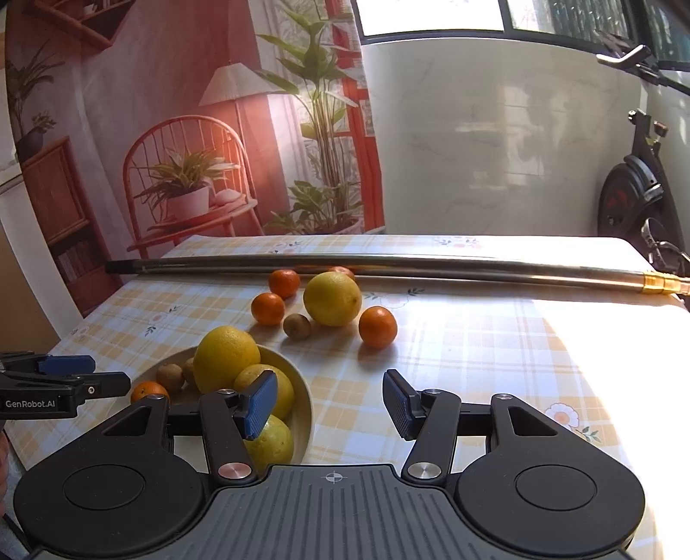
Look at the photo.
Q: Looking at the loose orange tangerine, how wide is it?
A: 0.035 m
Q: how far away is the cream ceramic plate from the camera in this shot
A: 0.219 m
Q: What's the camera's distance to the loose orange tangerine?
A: 0.282 m
